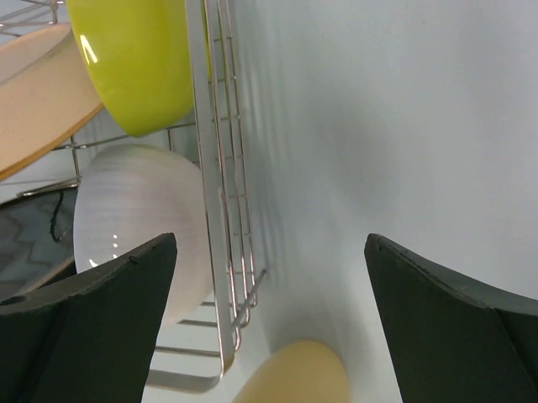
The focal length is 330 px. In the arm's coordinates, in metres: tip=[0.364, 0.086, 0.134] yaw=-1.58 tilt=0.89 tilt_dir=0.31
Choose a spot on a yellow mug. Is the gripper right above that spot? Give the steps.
Yellow mug: pixel (294, 374)
Spot straight below the gripper: (324, 217)
Gap right in the image: about -0.006 m
Gap up in the image: about -0.097 m
Image right, in the arm's axes = (cos(yaw), sin(yaw)) = (cos(-1.58), sin(-1.58)) = (-0.009, -1.000)
Image up, in the arm's axes = (-sin(yaw), cos(yaw)) = (1.000, -0.009)
Move = gap right * image right + gap up * image up = -0.006 * (-0.009, -1.000) + (-0.097) * (1.000, -0.009) = (-0.097, 0.007) m
Goal = tip + move = (0.364, 0.086) + (-0.097, 0.007) = (0.267, 0.093) m
Distance to move = sqrt((-0.097)^2 + 0.007^2) = 0.097 m
Lined up (within 0.02 m)? 0.097 >= 0.02, so no
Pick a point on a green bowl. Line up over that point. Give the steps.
Green bowl: pixel (134, 59)
Spot straight below the gripper: (324, 217)
Gap right in the image: about -0.069 m
Gap up in the image: about 0.088 m
Image right, in the arm's axes = (cos(yaw), sin(yaw)) = (cos(-1.58), sin(-1.58)) = (-0.009, -1.000)
Image up, in the arm's axes = (-sin(yaw), cos(yaw)) = (1.000, -0.009)
Move = gap right * image right + gap up * image up = -0.069 * (-0.009, -1.000) + 0.088 * (1.000, -0.009) = (0.089, 0.068) m
Goal = tip + move = (0.364, 0.086) + (0.089, 0.068) = (0.453, 0.154) m
Distance to move = sqrt(0.089^2 + 0.068^2) = 0.112 m
Lined up already (within 0.02 m)? 0.112 >= 0.02, so no
